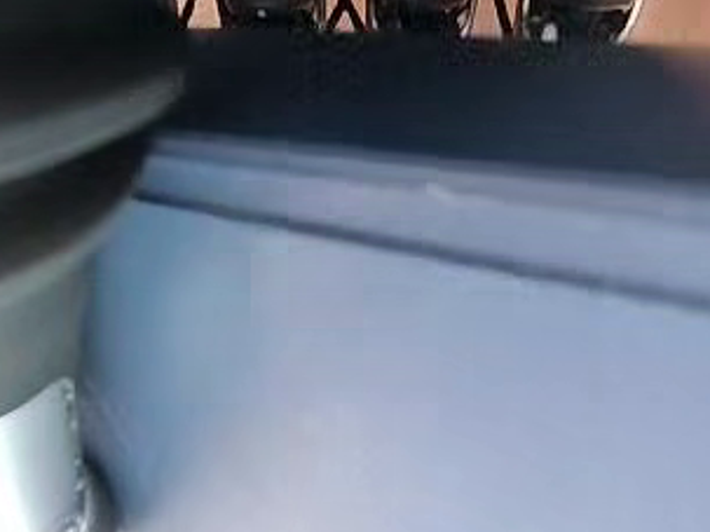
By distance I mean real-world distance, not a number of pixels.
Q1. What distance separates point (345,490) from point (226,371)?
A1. about 0.7 inches

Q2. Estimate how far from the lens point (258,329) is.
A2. about 2.8 inches

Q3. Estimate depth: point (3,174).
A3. about 2.4 inches

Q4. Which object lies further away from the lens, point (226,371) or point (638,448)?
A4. point (226,371)

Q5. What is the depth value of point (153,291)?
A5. about 3.1 inches

